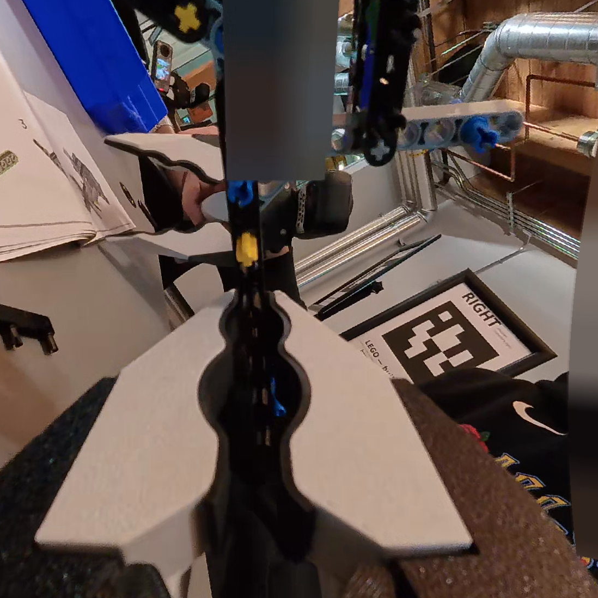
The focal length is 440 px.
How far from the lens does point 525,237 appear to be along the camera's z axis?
384.4 centimetres

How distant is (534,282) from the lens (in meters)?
3.472

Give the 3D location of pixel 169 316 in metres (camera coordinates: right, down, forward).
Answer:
(-0.138, 0.022, 0.445)

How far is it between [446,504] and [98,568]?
0.175ft

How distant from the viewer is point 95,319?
0.836 ft

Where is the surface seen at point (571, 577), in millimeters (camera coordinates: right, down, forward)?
(37, 39, 61)

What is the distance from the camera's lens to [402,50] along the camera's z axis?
9.7 cm

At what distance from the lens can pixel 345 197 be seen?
335 mm

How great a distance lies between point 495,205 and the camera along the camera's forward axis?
4019 mm

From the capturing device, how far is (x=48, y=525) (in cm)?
6.0

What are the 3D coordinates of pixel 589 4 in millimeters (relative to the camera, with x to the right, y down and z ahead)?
(1639, -1661, 2913)

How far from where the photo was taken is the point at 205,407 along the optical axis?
88 mm

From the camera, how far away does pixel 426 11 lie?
3.859 m
